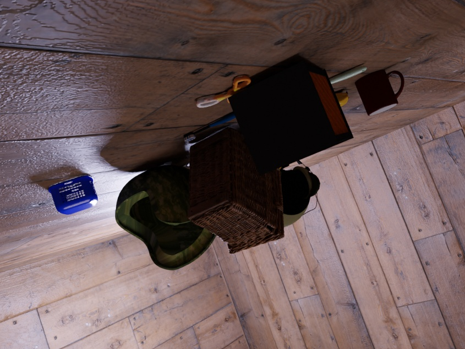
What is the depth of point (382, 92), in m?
1.121
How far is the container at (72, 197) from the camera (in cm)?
111.7
